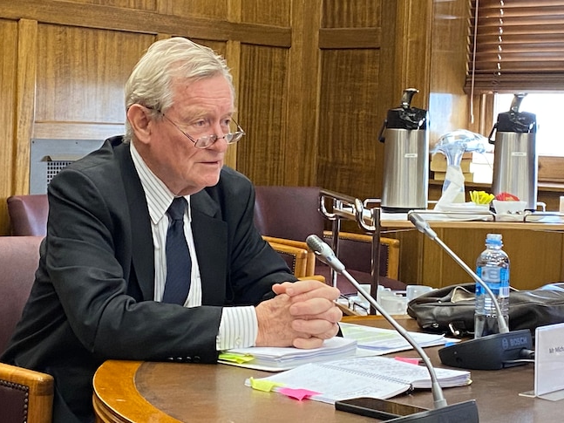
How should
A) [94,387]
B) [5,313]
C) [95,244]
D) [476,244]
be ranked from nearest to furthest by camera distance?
[94,387]
[95,244]
[5,313]
[476,244]

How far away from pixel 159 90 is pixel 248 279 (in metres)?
0.49

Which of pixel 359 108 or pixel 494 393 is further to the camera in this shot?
pixel 359 108

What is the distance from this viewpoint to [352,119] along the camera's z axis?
5063 mm

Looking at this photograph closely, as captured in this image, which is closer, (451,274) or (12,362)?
(12,362)

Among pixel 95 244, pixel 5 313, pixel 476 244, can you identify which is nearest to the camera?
pixel 95 244

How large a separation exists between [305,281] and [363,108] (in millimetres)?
3163

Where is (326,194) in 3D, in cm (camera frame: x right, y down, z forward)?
(17, -7, 387)

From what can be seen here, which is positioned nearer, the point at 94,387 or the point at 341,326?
the point at 94,387

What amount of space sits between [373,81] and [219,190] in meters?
2.79

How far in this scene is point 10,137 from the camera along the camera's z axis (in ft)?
13.7

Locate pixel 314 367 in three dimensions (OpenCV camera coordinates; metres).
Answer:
(0.06, 0.27, 1.73)

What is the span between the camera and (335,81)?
5096mm

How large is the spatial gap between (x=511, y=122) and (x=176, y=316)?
6.91ft

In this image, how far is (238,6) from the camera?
4.90 metres

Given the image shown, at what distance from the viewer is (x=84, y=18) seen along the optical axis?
4339 millimetres

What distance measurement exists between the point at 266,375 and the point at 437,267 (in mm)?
3098

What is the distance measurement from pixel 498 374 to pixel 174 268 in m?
0.71

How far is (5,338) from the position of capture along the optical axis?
2.27 m

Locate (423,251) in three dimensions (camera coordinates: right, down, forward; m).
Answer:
(0.66, 0.19, 4.70)

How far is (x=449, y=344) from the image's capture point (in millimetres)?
2000

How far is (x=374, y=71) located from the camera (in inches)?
195

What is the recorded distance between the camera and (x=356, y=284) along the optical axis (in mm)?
1669
